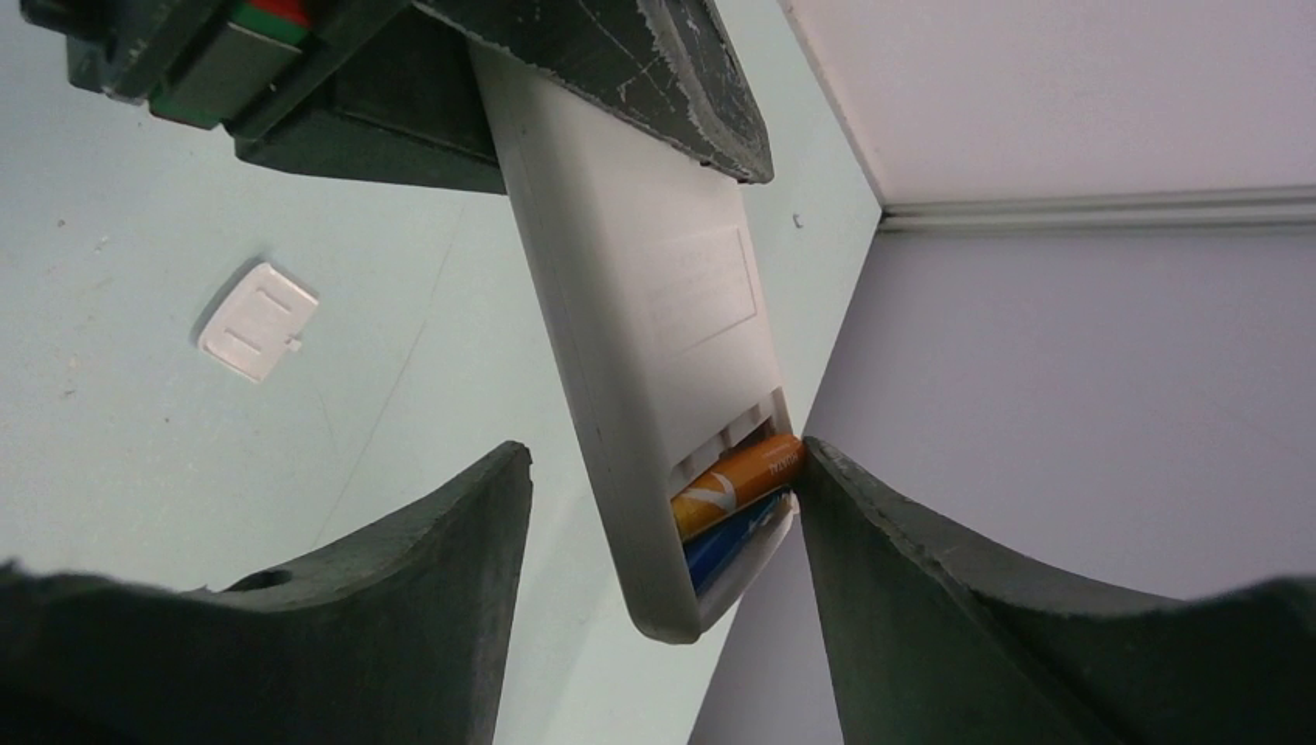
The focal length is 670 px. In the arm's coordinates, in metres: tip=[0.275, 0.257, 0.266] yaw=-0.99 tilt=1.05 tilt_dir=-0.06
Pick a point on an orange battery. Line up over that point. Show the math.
Orange battery: pixel (761, 469)
Going straight down, the gripper lands at: (661, 452)
Error right in the image ≈ -0.003 m
Error up in the image ≈ 0.002 m
Image right, in the arm's axes = (cos(yaw), sin(yaw)) = (cos(-0.99), sin(-0.99)) = (0.549, -0.836)
Image up, in the arm's axes = (-sin(yaw), cos(yaw)) = (0.836, 0.549)
Move = error right · image right + error up · image up = -0.003 · (0.549, -0.836) + 0.002 · (0.836, 0.549) = (0.000, 0.004) m
New position = tip + move = (0.275, 0.257) + (0.000, 0.004) = (0.275, 0.261) m
Length of the move = √(0.000² + 0.004²) = 0.004 m
Already lined up (within 0.02 m)? 0.004 < 0.02, so yes
